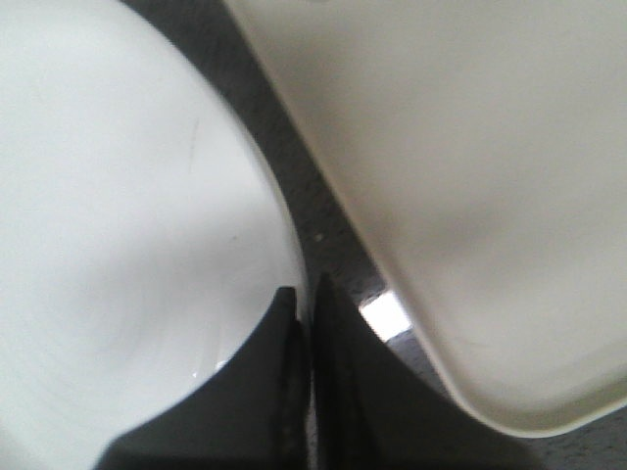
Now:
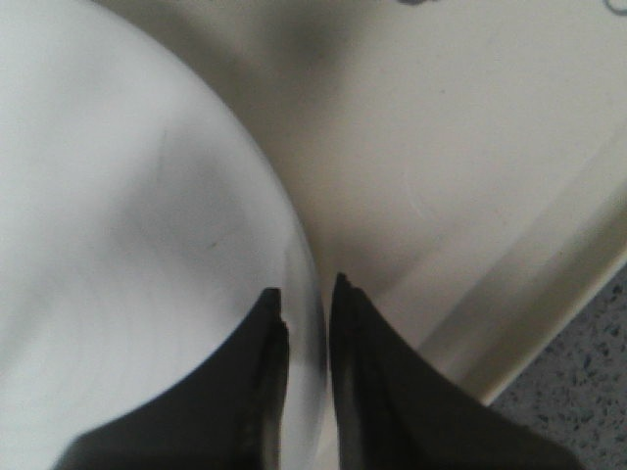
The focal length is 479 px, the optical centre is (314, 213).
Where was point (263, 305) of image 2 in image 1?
on the gripper
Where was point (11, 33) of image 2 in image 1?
out of view
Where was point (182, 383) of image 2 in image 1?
on the gripper
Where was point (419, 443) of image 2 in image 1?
on the gripper
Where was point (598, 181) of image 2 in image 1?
out of view
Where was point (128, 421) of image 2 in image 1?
on the gripper
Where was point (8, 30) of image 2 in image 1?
out of view
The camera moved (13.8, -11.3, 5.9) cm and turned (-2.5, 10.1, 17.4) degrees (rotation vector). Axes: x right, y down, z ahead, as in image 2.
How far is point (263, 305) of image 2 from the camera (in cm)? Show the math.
In image 1: it moves with the camera, so can't triangulate
Depth ≈ 11.2 cm
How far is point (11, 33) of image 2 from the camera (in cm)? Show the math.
In image 1: out of view, so can't triangulate
Depth ≈ 12.6 cm
